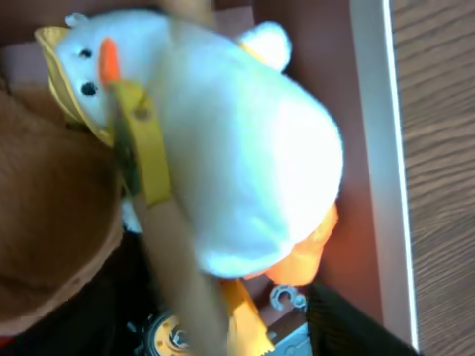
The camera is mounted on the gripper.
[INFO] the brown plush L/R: Left
